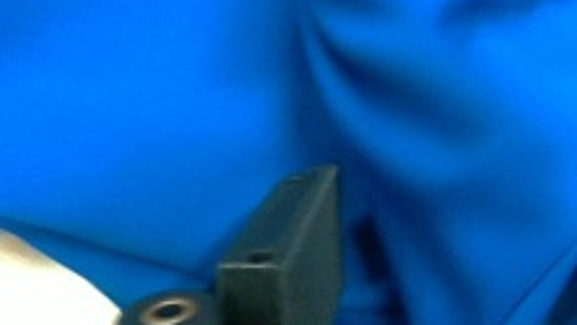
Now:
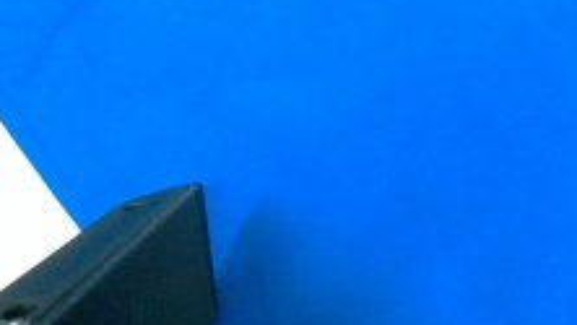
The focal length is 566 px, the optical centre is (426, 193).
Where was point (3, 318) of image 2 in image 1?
on the gripper
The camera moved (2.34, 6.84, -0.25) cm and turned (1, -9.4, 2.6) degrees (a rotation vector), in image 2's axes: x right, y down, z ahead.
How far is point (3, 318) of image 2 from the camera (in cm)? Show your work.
Same point in image 1: it moves with the camera, so can't triangulate
Depth ~ 5.8 cm
